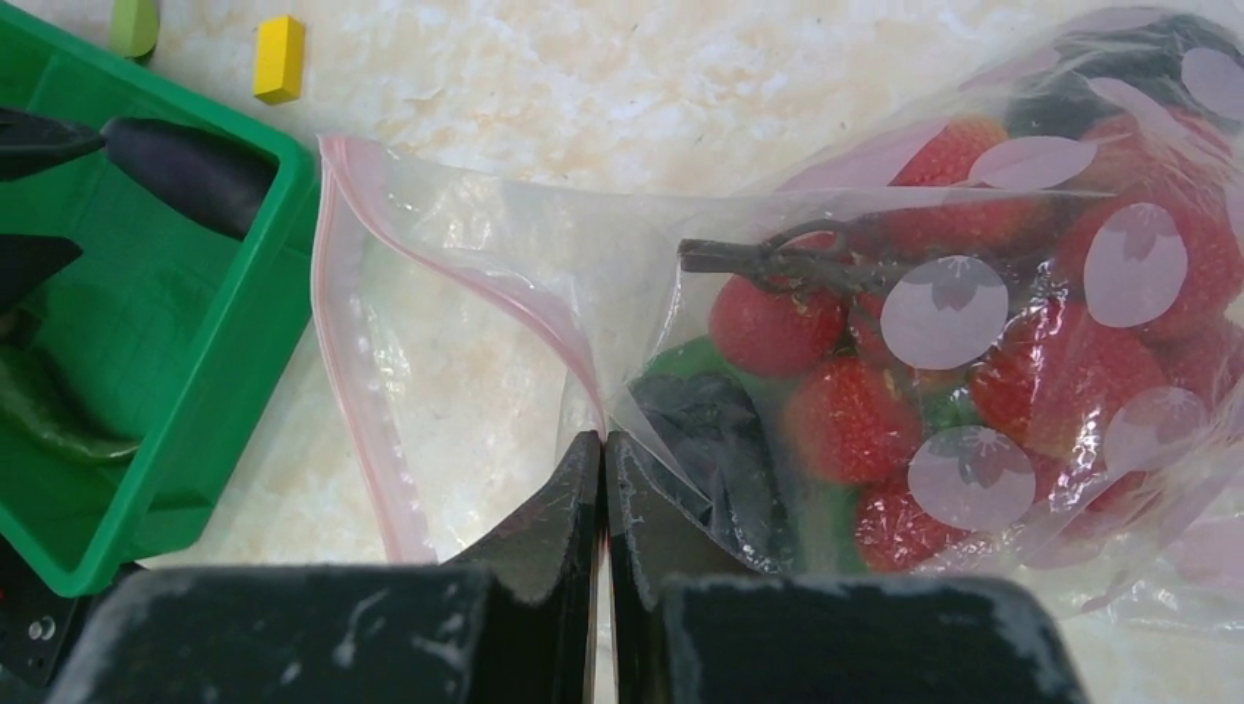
In this gripper camera view, is the red fruit located at 848,421 too wide to fit between fingers that open to 1.8 centimetres? yes
In this wrist-camera shot, is the green tray located at 170,316 to the right or the left of the bag located at 908,348? left
Express, in the camera's frame, the shift needed to bring the red fruit located at 848,421 to the location of the green tray located at 170,316: left/right, up/down, forward/back. Answer in cm. 34.4 centimetres left / 4.3 centimetres up / 21.9 centimetres forward
